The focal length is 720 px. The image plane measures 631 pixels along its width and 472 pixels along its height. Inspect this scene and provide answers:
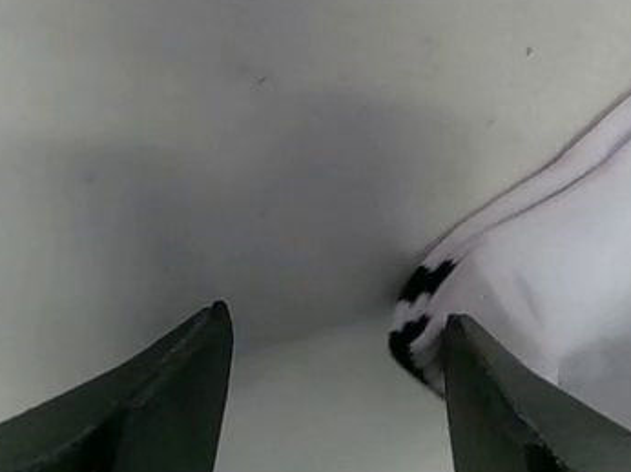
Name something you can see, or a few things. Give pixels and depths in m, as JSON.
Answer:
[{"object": "black-banded cuff", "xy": [416, 312], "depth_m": 0.169}]

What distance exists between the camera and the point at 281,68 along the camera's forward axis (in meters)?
0.14

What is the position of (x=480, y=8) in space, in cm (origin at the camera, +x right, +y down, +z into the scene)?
(3.4, -4.6, 14.3)

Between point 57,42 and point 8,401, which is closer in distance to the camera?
point 57,42

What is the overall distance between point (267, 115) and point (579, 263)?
0.321 ft

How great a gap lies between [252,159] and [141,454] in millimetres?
65

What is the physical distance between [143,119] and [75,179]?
0.054 feet

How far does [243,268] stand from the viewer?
154 millimetres

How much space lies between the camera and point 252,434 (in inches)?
6.99

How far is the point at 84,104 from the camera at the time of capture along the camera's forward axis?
0.13m

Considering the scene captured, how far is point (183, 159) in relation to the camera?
13.8cm

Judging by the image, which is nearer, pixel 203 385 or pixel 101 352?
pixel 203 385

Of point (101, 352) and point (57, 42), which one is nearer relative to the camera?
point (57, 42)

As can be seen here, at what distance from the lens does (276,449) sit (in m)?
0.18

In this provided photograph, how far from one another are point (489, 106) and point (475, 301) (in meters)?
0.05

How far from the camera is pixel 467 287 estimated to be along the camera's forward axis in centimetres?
17.1

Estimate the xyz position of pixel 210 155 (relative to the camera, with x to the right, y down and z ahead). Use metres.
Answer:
(-0.020, -0.015, 0.139)

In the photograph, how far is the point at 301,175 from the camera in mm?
147
